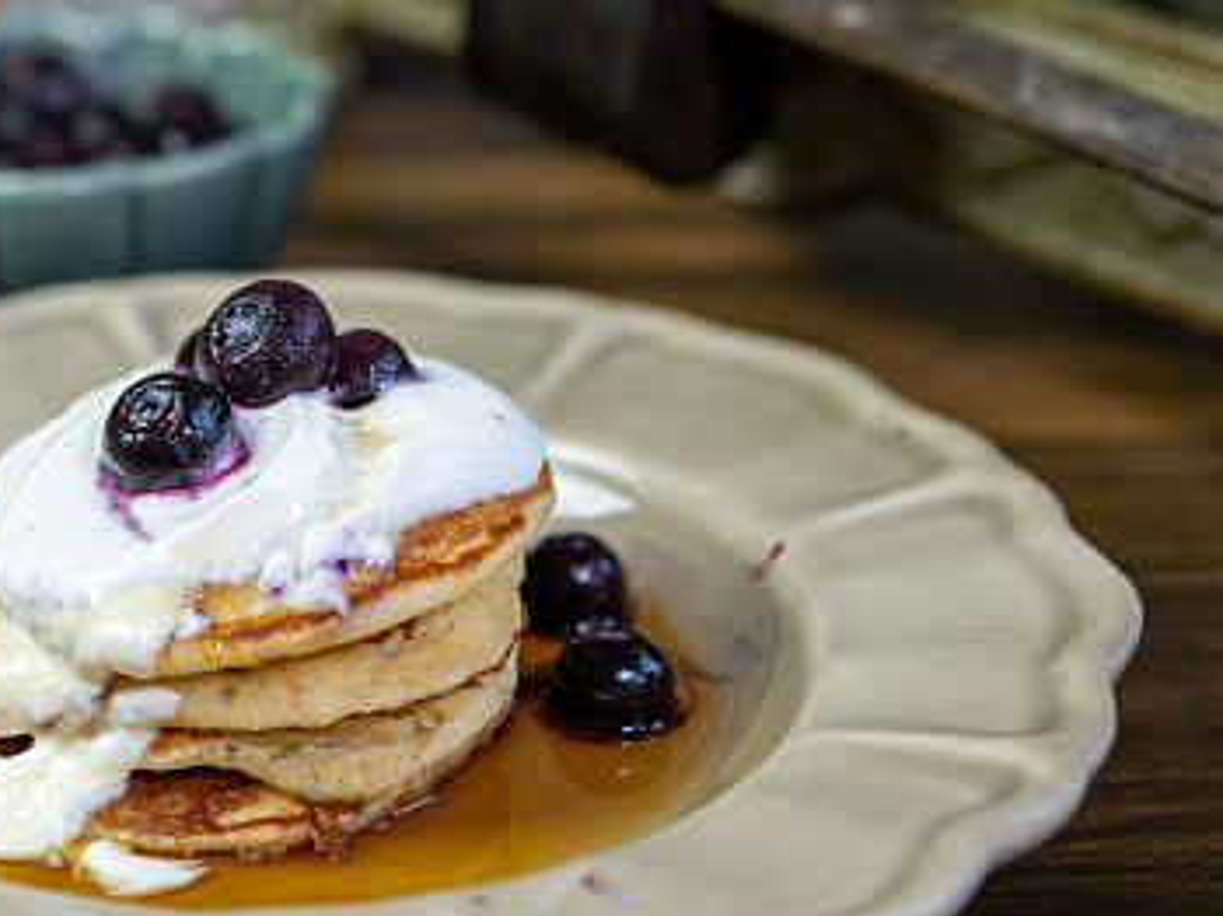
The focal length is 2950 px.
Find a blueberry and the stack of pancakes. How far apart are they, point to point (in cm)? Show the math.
Blueberry: at (267, 344), depth: about 35.1 cm
Stack of pancakes: at (333, 693), depth: about 34.4 cm
Difference across the image: about 4.2 cm
Depth difference = 35.1 - 34.4 = 0.7 cm
Total distance = sqrt(difference across the image^2 + depth difference^2) = sqrt(4.2^2 + 0.7^2) = 4.3 cm
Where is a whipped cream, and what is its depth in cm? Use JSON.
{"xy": [138, 589], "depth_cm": 33.7}
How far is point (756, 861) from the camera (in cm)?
30.9
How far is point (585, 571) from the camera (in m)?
0.389
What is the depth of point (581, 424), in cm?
41.5
